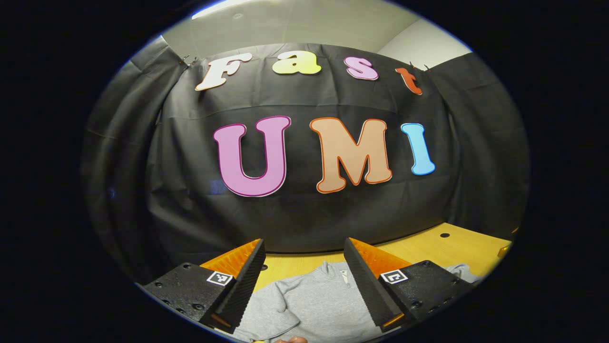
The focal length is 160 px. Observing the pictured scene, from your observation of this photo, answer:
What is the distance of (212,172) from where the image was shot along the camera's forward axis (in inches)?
20.59

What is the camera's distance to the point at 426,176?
1.884 feet

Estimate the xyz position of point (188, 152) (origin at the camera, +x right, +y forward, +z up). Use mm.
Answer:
(-489, 501, 98)

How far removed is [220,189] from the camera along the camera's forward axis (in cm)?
52.9

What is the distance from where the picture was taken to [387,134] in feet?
1.913

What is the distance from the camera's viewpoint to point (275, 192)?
21.49 inches

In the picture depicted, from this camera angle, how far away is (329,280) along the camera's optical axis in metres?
0.372

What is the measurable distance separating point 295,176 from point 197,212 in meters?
0.457

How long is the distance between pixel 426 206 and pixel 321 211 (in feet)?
1.803

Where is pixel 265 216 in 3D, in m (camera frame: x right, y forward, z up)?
(-0.148, 0.549, -0.190)

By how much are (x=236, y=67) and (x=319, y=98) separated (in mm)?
497

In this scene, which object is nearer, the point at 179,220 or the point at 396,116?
the point at 179,220

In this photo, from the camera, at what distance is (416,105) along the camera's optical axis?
2.030 feet

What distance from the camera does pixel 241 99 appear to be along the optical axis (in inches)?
21.18

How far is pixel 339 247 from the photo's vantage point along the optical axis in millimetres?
576

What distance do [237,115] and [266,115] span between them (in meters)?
0.123

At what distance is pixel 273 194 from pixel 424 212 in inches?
29.02

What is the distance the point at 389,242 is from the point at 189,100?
1.223m

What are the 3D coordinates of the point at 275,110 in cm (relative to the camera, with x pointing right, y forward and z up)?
(-11.3, 54.8, 28.2)

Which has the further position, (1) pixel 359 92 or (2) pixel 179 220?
(1) pixel 359 92
